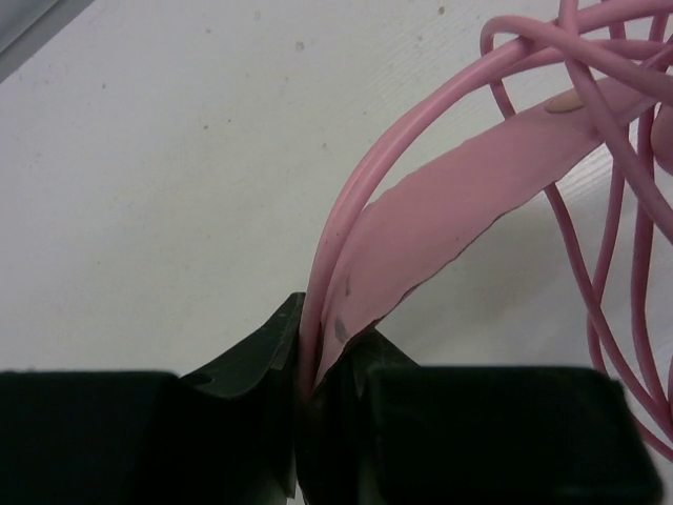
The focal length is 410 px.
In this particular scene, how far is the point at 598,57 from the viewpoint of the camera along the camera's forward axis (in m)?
0.088

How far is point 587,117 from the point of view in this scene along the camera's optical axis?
0.097 meters

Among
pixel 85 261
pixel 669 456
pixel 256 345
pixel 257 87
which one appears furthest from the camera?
pixel 85 261

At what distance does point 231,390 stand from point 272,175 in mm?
264

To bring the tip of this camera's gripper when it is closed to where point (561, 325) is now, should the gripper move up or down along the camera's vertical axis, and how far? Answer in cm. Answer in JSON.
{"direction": "down", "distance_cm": 3.1}

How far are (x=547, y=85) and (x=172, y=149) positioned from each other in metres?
0.283

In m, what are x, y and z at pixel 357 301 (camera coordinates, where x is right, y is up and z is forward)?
(0.005, -0.012, 0.099)

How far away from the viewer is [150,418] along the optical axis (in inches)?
1.39

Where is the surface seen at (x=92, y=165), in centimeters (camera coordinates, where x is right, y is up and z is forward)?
(-20.9, 7.4, 34.9)

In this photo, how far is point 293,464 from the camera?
0.350ft

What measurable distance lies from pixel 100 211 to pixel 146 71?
125 mm

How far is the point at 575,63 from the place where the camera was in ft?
0.309

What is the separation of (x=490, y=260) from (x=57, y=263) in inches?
13.92

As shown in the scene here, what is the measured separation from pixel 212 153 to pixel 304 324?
0.836 ft

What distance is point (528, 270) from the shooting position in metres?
0.270

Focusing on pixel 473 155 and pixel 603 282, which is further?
pixel 603 282

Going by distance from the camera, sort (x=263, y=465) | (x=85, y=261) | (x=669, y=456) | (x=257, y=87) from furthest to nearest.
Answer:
1. (x=85, y=261)
2. (x=257, y=87)
3. (x=669, y=456)
4. (x=263, y=465)

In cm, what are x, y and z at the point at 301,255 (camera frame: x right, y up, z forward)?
(-2.6, -0.2, 30.5)

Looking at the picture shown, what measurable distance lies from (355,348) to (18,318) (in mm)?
391

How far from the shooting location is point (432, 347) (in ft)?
0.920

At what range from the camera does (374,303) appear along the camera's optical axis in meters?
0.095

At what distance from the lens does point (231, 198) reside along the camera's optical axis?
12.57 inches

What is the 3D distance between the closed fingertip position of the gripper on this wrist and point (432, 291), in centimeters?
15.2

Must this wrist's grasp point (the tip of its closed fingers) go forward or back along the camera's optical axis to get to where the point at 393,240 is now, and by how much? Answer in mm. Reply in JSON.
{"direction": "back", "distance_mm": 49}

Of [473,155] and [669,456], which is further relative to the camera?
[669,456]

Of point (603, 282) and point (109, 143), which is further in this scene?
point (109, 143)

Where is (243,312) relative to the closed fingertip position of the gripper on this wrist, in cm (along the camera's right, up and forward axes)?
(-6.5, -2.9, 16.3)
